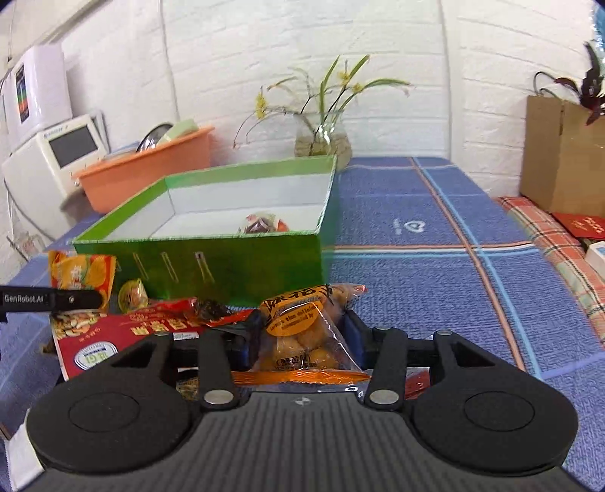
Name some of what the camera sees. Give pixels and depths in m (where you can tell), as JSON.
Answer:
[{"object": "green box", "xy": [227, 261], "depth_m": 0.208}, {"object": "clear snack bag", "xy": [303, 333]}]

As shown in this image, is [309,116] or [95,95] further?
[95,95]

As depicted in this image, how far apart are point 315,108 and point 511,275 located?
430mm

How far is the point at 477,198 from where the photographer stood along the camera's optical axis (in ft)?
1.205

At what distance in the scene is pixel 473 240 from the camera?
276mm

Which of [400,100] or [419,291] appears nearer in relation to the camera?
[419,291]

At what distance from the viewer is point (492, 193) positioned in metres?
0.597

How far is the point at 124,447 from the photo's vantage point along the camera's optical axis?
34mm

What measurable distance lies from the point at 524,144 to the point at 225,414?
780mm

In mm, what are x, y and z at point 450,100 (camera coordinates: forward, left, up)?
(509, -327, 325)

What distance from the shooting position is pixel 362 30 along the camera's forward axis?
469 mm

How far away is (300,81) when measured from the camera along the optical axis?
1.820ft

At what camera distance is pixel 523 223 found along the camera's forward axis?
0.452m

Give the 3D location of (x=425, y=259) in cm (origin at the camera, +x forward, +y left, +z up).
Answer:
(25.8, -11.9, -1.3)

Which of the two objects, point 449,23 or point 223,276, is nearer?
point 223,276

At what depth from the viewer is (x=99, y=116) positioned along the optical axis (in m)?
0.641

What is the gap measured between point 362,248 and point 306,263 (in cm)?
11.2

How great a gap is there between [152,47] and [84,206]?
0.496 metres
